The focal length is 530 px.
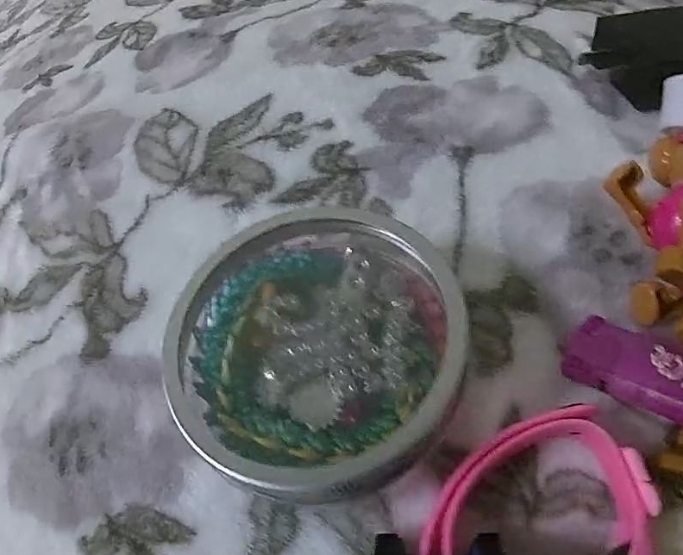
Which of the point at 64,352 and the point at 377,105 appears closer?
the point at 64,352

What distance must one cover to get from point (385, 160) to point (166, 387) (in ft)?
0.348

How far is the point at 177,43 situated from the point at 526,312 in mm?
223

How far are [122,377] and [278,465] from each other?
75mm

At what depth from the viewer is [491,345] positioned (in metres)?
0.139

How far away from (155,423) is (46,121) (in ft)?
0.629

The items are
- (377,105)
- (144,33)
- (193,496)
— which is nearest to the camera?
(193,496)

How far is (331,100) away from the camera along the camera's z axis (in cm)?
20.2

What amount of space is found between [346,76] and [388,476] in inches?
6.49

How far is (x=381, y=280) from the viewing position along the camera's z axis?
0.124 meters

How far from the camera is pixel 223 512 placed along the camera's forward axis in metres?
0.126

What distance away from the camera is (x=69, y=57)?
0.912 ft

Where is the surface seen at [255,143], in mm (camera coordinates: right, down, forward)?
(-33, -51, 195)

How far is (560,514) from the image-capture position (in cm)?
11.2

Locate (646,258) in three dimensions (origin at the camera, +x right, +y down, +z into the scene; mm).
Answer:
(93, -10, 146)

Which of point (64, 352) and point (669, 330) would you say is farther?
point (64, 352)

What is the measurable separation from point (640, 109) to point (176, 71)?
203 millimetres

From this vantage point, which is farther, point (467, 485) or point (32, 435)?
point (32, 435)

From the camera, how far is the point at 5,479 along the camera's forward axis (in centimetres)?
14.3

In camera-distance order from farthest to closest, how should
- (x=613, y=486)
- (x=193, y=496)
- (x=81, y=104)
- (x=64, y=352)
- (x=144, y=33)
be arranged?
(x=144, y=33), (x=81, y=104), (x=64, y=352), (x=193, y=496), (x=613, y=486)

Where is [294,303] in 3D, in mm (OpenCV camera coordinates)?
(-11, 6, 124)

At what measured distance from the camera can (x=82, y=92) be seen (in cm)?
24.8

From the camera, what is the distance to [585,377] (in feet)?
0.399
